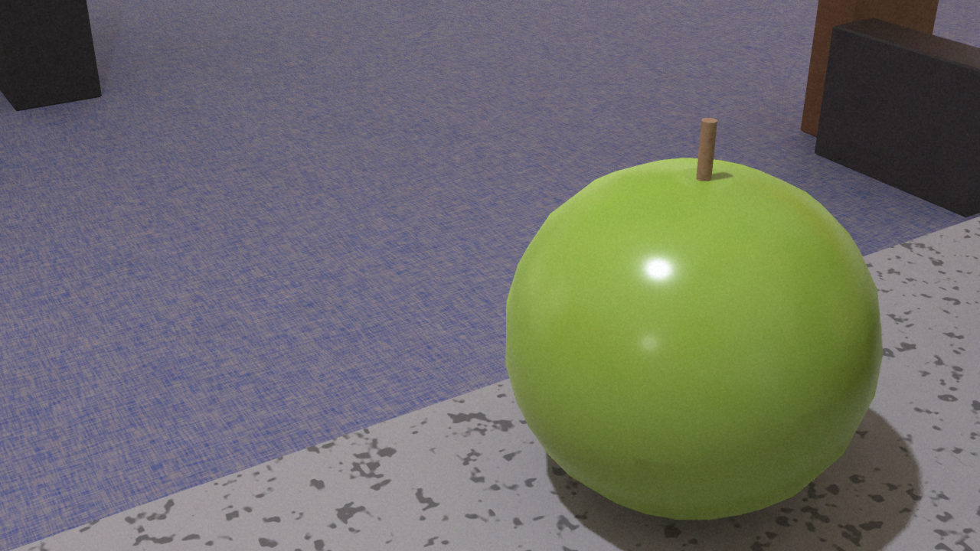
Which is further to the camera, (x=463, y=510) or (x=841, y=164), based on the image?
(x=841, y=164)

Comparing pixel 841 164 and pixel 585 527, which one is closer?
pixel 585 527

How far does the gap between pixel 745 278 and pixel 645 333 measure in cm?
1.7

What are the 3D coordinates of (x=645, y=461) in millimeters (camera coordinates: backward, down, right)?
(-177, 29, 24)

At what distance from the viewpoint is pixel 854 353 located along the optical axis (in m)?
0.18

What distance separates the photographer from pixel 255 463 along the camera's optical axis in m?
1.40

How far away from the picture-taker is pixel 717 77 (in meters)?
2.77

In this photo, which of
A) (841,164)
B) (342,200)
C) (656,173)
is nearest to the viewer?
(656,173)

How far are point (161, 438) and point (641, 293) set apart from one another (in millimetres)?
1365

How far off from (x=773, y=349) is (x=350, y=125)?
234.6 cm

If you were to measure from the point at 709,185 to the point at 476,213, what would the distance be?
1.88 m

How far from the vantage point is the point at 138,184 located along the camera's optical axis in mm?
2170

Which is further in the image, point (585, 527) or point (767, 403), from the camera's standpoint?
point (585, 527)

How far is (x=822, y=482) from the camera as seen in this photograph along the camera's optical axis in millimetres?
213

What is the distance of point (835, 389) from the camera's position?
6.90 inches

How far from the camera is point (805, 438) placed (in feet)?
0.58

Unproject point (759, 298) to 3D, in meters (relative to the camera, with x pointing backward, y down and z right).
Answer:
(-0.170, 0.004, 0.040)

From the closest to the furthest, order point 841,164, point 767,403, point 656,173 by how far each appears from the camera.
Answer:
1. point 767,403
2. point 656,173
3. point 841,164

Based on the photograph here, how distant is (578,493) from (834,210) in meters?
1.97

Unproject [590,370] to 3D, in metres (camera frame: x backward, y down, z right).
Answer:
(-0.176, 0.015, 0.016)

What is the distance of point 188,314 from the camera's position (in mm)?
1729

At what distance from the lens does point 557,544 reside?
19.7 centimetres

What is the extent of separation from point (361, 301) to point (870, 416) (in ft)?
5.12
